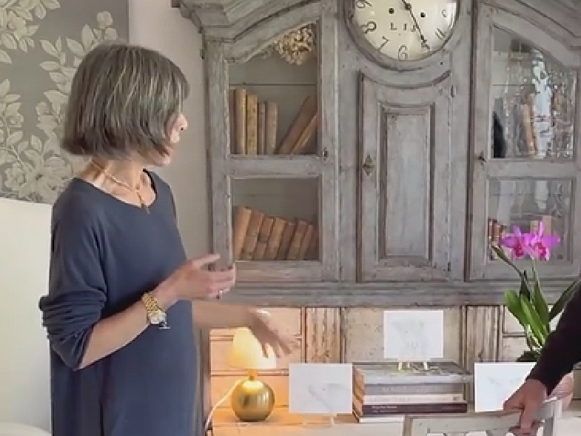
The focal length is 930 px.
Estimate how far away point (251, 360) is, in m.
2.268
